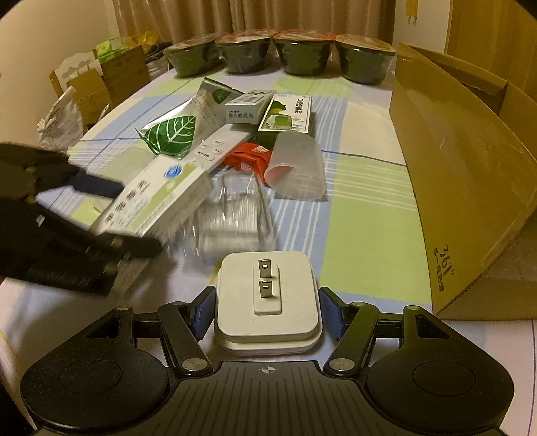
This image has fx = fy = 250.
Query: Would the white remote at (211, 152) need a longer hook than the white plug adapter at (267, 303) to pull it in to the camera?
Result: yes
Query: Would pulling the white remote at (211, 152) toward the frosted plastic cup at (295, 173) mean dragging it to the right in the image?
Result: yes
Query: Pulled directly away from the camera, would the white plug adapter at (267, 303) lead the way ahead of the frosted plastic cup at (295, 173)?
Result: no
